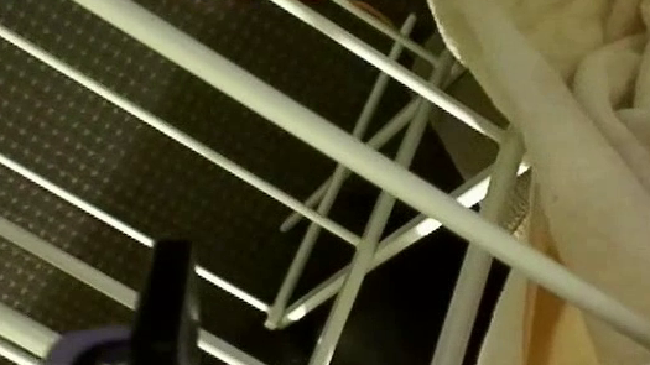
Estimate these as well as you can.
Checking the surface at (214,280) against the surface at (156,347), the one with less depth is the surface at (156,347).
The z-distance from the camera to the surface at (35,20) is 1.25 m.
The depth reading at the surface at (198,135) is 1.31 m.
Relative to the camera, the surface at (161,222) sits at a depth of 1.36 m.
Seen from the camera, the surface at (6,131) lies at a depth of 1.30 m.
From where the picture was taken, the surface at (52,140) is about 1.31 m away.
